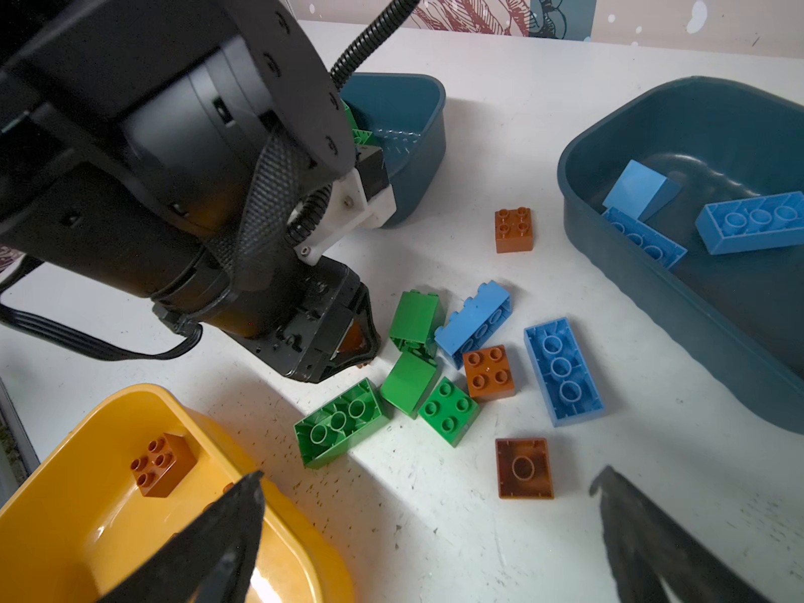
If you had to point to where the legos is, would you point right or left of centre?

right

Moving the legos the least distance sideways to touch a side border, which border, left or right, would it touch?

right

